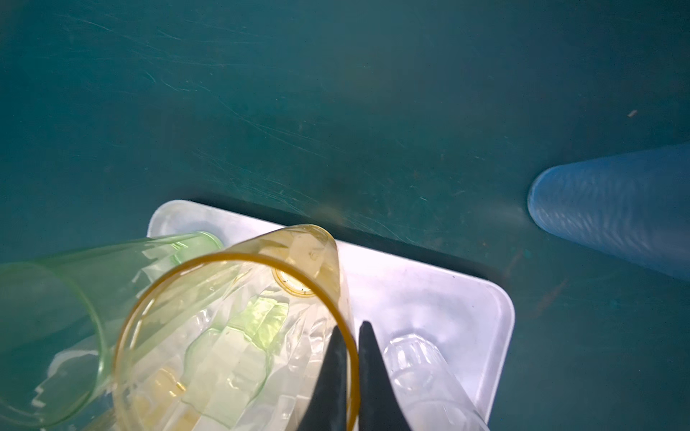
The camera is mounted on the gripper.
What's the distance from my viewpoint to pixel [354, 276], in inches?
10.0
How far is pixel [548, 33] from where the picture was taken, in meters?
0.234
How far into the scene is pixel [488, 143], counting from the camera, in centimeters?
24.2
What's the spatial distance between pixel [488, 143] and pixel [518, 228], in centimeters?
8.6
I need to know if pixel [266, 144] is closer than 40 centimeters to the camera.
Yep
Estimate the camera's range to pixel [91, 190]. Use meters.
0.266
